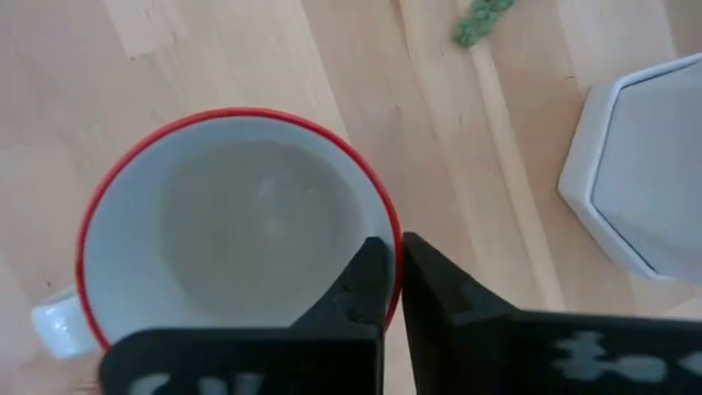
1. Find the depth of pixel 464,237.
20.0 cm
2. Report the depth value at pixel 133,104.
17.6 cm
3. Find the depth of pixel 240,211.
13.0 cm
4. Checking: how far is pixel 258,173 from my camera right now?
12.6 cm
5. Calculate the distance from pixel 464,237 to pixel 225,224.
13.1 cm
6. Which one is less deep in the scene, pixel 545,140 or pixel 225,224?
Pixel 225,224
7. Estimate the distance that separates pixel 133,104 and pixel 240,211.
9.6 cm
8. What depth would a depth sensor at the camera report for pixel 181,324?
11.7 cm
